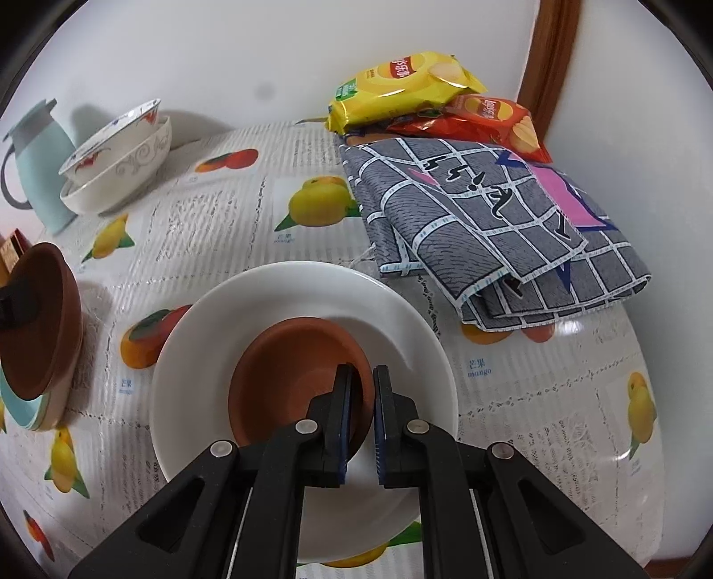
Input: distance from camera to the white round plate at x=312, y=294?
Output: 4.9 inches
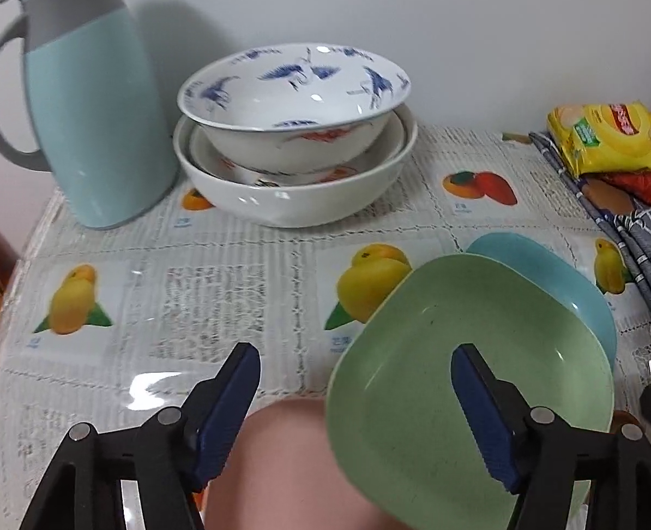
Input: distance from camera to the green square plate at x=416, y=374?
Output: 6.0 inches
